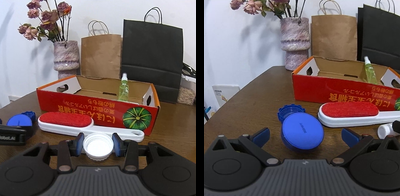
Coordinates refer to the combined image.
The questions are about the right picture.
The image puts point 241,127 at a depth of 21 centimetres.
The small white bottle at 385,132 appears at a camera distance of 15 centimetres.
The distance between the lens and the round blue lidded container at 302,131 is 16 centimetres.
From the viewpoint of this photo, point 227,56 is 66 centimetres away.
